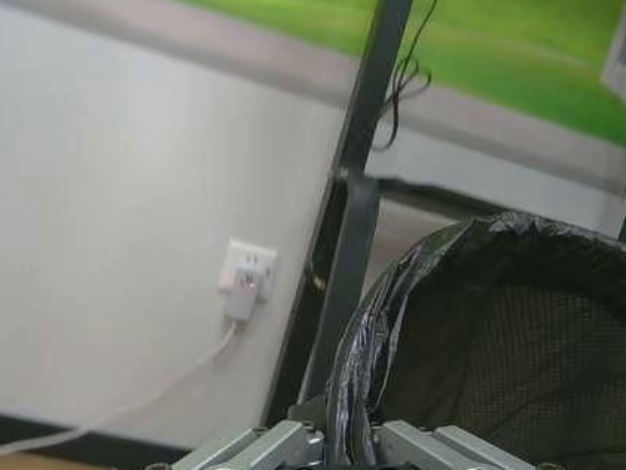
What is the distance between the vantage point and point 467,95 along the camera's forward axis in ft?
3.358

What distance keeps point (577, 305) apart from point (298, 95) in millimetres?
762

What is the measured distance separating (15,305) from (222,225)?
1.169 feet

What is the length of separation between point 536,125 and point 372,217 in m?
0.472

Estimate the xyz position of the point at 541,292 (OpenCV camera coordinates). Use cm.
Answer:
(10.6, 2.7, 27.2)

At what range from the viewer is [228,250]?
97.5 centimetres

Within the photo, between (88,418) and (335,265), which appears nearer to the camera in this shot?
(335,265)

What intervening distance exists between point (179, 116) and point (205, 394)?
1.532 feet

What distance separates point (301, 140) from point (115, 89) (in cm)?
30.2

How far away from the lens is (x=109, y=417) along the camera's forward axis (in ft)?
3.168

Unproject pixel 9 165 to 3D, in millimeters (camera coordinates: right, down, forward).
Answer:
(-470, -107, 906)

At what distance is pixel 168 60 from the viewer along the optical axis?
933 millimetres

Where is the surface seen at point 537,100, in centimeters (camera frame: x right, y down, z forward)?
(39.2, -23.4, 104.6)

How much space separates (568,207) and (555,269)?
35.15 inches

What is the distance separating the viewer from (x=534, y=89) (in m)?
1.044

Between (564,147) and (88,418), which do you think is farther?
(564,147)

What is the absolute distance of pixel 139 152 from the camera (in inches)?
36.92

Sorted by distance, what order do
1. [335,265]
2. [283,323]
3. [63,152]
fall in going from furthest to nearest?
[283,323], [63,152], [335,265]

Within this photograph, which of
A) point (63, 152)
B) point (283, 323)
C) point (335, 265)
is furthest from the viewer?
point (283, 323)

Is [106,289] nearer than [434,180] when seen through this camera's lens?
Yes

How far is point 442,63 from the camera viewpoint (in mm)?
1010

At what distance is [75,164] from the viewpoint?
36.32 inches

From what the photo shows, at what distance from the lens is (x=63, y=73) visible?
0.907 m
